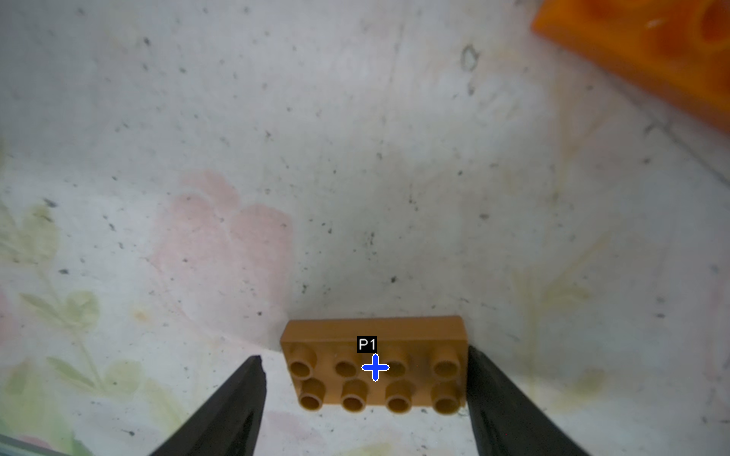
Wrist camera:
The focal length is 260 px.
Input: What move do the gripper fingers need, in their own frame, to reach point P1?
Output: 0.4 cm to the right; 0.4 cm up; 0.2 cm back
